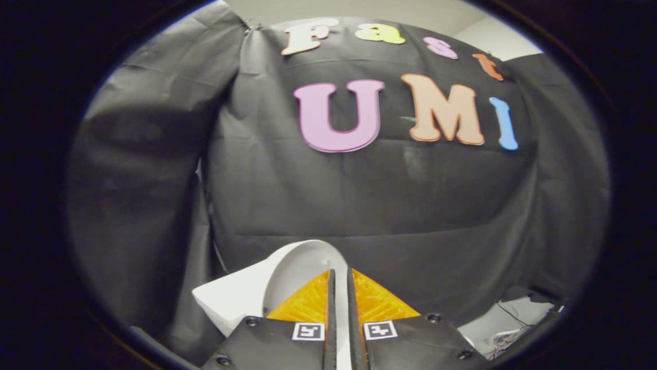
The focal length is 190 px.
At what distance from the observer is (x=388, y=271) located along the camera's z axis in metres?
0.574

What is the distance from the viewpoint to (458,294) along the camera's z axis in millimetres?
551

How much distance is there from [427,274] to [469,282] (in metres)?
0.286

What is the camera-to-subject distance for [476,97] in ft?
1.643

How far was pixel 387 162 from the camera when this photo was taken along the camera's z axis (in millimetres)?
571

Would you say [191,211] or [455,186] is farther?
[455,186]

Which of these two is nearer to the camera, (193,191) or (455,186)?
(193,191)

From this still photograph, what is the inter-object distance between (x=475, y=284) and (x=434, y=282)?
27.8cm

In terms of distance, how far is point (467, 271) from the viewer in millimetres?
549

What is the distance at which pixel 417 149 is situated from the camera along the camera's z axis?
1.814 ft

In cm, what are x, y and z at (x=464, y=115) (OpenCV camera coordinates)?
(48.9, -31.5, 50.7)

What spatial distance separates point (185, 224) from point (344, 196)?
0.519 metres

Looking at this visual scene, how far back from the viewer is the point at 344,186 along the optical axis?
592mm

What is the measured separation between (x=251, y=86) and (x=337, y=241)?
75.8 cm

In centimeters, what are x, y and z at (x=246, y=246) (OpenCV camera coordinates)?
(-30.5, 24.9, 59.6)

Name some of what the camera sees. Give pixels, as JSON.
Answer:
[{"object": "white toilet lid", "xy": [297, 271]}]

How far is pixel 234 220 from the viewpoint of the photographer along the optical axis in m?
0.594
